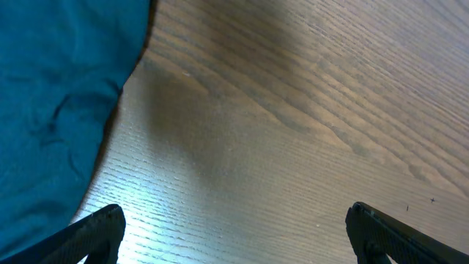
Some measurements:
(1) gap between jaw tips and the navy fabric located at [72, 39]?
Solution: Approx. 16.4cm
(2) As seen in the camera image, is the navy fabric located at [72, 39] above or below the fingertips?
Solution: Above
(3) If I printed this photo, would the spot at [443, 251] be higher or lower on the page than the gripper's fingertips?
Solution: Lower
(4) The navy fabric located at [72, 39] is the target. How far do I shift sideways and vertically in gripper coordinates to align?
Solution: Left 11.3cm; up 5.8cm
